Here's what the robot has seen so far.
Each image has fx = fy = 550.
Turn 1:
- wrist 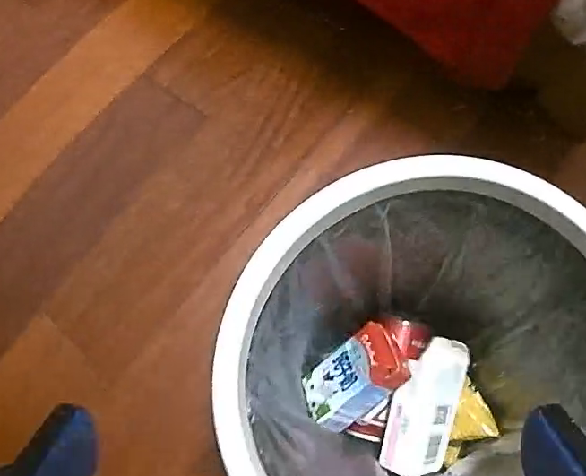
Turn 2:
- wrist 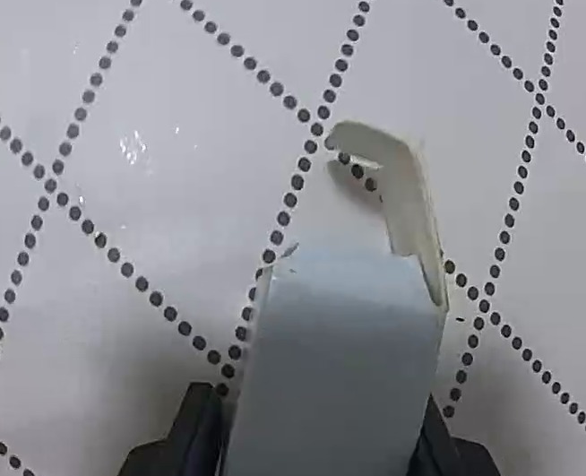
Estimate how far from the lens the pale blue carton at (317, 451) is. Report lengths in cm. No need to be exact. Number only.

8

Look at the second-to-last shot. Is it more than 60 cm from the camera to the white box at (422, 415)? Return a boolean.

False

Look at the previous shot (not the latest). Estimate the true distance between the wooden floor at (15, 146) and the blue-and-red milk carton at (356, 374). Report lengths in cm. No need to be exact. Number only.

50

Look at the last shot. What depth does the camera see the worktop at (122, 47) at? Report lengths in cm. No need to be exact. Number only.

11

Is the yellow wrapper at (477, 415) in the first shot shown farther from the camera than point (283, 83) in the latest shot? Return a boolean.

True

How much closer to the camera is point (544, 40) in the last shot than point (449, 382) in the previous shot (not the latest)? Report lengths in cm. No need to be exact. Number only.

30

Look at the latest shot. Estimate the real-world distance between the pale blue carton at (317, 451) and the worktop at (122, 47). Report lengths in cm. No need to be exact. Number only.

9

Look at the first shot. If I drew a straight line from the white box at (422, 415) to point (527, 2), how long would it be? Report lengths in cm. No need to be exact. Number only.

36

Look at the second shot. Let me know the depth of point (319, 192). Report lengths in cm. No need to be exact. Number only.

11

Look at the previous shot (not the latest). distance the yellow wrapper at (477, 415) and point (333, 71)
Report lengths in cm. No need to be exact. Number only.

42

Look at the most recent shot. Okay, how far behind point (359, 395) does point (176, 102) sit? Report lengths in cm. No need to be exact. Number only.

3

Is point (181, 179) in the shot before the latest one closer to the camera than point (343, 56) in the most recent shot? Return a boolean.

False

